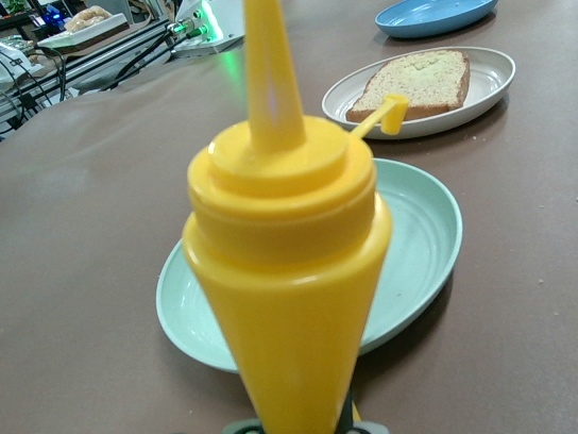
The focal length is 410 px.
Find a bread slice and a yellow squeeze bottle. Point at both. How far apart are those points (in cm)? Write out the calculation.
Bread slice: at (432, 79), depth ≈ 42.6 cm
Yellow squeeze bottle: at (289, 226), depth ≈ 6.2 cm
Gap across the image ≈ 20.7 cm
Depth gap = 42.6 - 6.2 = 36.4 cm
Distance = √(gap across the image² + depth gap²) = √(20.7² + 36.4²) = 41.9 cm
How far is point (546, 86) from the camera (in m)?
0.406
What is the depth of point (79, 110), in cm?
79.4
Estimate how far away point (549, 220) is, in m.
0.263
